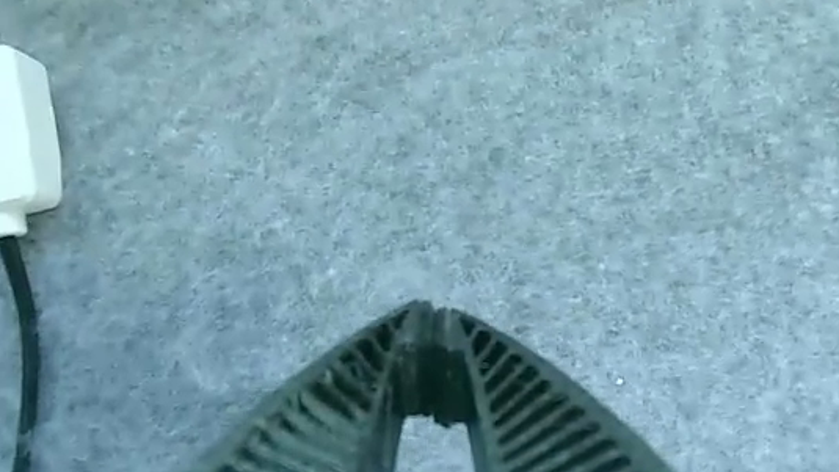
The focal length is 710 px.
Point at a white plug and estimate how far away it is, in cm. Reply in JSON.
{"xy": [16, 167], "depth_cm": 20.7}
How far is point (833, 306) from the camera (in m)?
0.219
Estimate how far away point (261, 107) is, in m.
0.232
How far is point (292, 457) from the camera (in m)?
0.089
